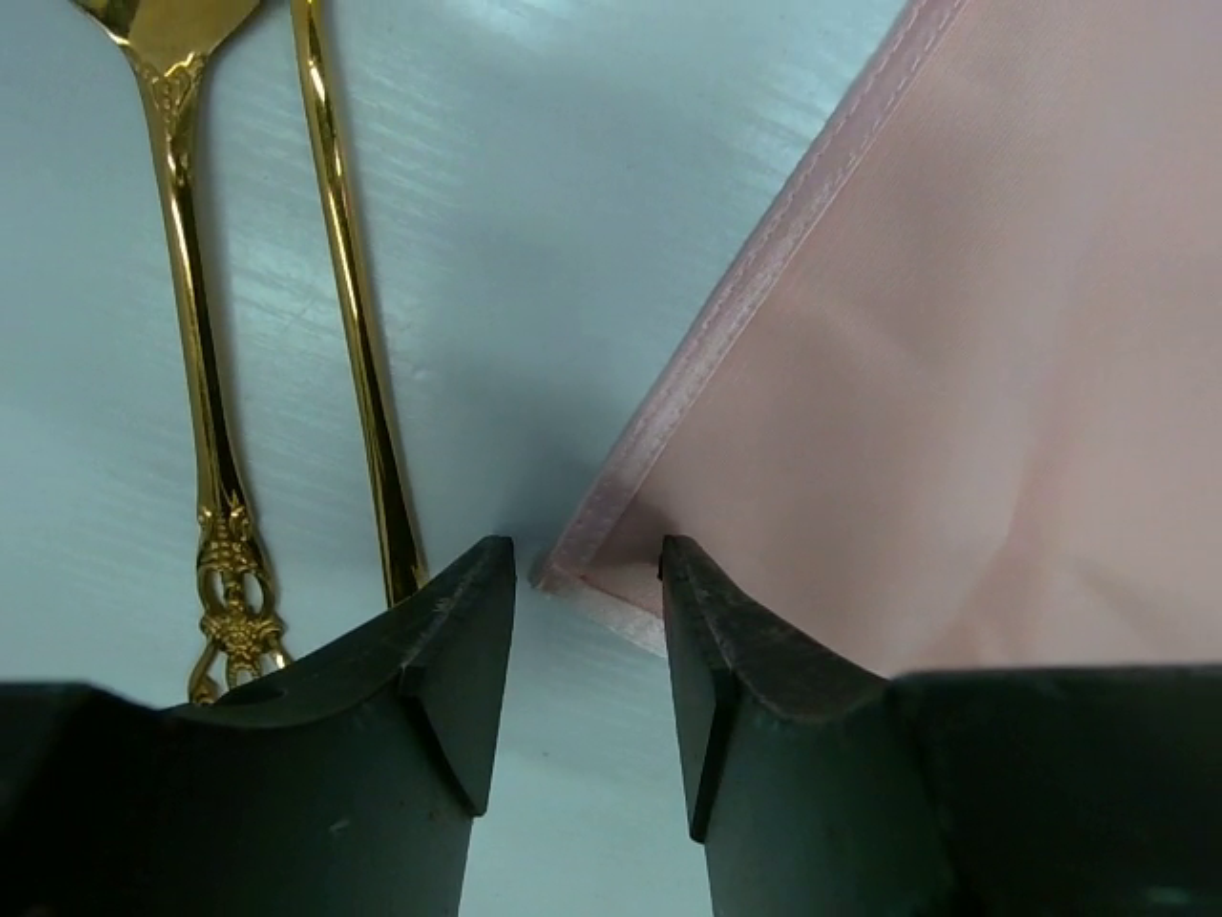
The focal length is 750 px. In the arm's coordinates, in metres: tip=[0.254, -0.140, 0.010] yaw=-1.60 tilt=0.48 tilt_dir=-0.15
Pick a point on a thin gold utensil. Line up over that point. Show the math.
Thin gold utensil: pixel (167, 39)
Going straight down, the gripper lands at: (586, 541)
Error right in the image: about -0.059 m
Error up in the image: about 0.089 m
Image right, in the arm's axes = (cos(yaw), sin(yaw)) = (cos(-1.60), sin(-1.60)) = (-0.029, -1.000)
Image up, in the arm's axes = (-sin(yaw), cos(yaw)) = (1.000, -0.029)
Move = error right * image right + error up * image up = -0.059 * (-0.029, -1.000) + 0.089 * (1.000, -0.029) = (0.091, 0.056) m
New position = tip + move = (0.254, -0.140) + (0.091, 0.056) = (0.345, -0.084) m
Length of the move = sqrt(0.091^2 + 0.056^2) = 0.107 m
Lined up before moving (within 0.02 m)? 0.107 >= 0.02, so no
